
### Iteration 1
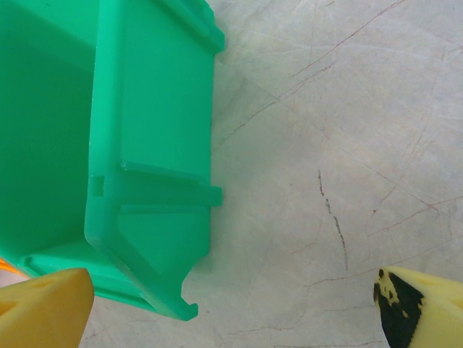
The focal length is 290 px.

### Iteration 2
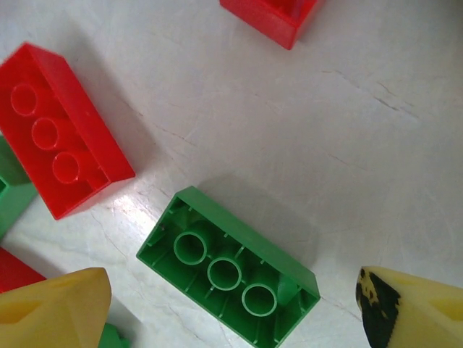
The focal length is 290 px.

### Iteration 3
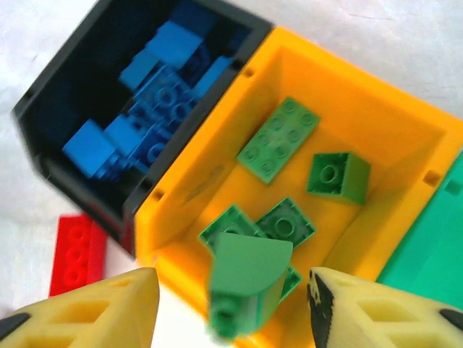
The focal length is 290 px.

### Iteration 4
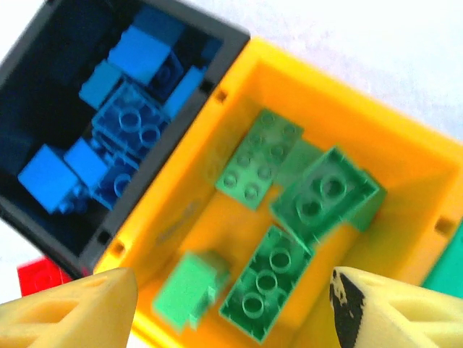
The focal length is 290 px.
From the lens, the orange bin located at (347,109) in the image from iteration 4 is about 13cm away.
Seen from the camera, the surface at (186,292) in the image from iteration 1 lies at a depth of 16cm.
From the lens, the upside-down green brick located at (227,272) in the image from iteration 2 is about 11cm away.
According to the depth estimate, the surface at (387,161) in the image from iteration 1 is 12cm from the camera.
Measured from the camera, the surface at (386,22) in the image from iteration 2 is 11cm away.
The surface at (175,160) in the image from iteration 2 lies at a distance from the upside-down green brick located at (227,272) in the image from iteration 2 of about 5cm.
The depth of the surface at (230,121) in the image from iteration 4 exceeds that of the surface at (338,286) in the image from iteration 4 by 6cm.
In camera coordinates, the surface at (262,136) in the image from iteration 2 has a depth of 12cm.
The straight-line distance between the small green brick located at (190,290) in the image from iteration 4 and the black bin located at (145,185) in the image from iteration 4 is 6cm.
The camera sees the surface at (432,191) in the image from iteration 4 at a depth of 13cm.
